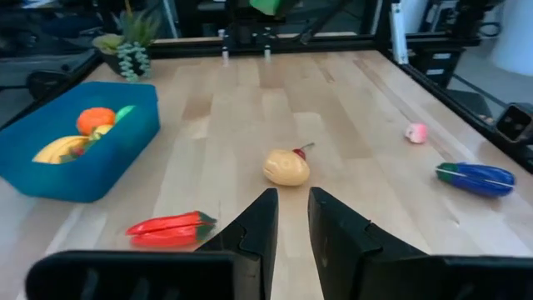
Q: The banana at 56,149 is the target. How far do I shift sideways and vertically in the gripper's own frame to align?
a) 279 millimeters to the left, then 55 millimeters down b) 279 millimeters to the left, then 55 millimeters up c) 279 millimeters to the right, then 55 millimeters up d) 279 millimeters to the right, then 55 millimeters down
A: a
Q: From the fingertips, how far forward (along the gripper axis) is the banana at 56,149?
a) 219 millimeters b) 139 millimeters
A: a
